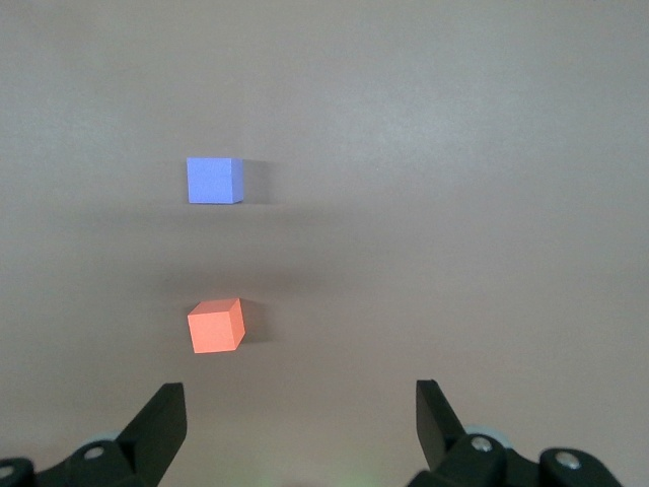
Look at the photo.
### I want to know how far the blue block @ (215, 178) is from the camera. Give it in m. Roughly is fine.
0.52 m

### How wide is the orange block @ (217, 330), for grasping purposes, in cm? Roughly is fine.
8 cm

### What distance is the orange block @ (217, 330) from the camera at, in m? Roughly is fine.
0.56 m

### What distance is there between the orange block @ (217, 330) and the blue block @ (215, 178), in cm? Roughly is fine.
22 cm

